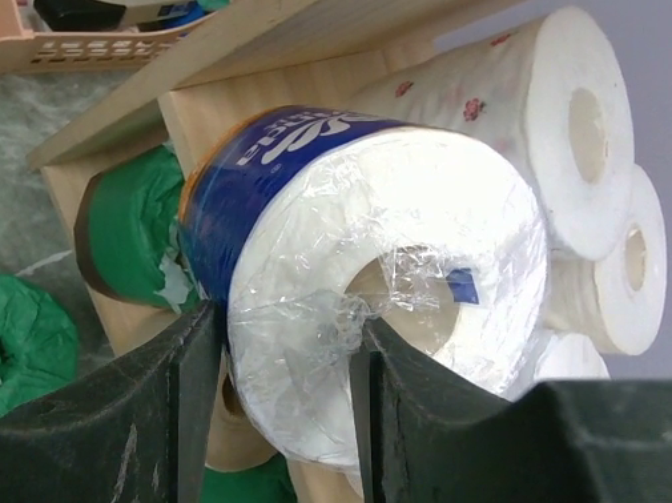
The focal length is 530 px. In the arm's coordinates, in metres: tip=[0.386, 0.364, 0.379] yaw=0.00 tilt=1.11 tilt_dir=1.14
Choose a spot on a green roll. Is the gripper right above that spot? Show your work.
Green roll: at (125, 230)
Going straight down, the gripper lands at: (294, 305)
Gap right in the image ≈ 0.026 m (measured in the arm's xy plane; from this camera angle, the point appears left of the landing spot)
Gap up in the image ≈ 0.038 m
Image right, in the arm's axes = (cos(yaw), sin(yaw)) = (cos(0.00), sin(0.00)) = (1.000, 0.000)
Image up, in the arm's axes = (-sin(yaw), cos(yaw)) = (0.000, 1.000)
Move = gap right * image right + gap up * image up = 0.026 * (1.000, 0.000) + 0.038 * (0.000, 1.000) = (0.026, 0.038) m
Goal = tip + move = (0.386, 0.364) + (0.026, 0.038) = (0.412, 0.402) m
Length of the move = sqrt(0.026^2 + 0.038^2) = 0.046 m
Lined up (within 0.02 m)? 0.046 >= 0.02, so no
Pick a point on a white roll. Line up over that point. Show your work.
White roll: at (536, 91)
Going straight down, the gripper lands at: (294, 305)
Gap right in the image ≈ 0.100 m
Gap up in the image ≈ 0.080 m
Image right, in the arm's axes = (cos(yaw), sin(yaw)) = (cos(0.00), sin(0.00)) = (1.000, 0.000)
Image up, in the arm's axes = (-sin(yaw), cos(yaw)) = (0.000, 1.000)
Move = gap right * image right + gap up * image up = 0.100 * (1.000, 0.000) + 0.080 * (0.000, 1.000) = (0.100, 0.080) m
Goal = tip + move = (0.386, 0.364) + (0.100, 0.080) = (0.486, 0.444) m
Length of the move = sqrt(0.100^2 + 0.080^2) = 0.128 m
Already lined up (within 0.02 m)? 0.128 >= 0.02, so no
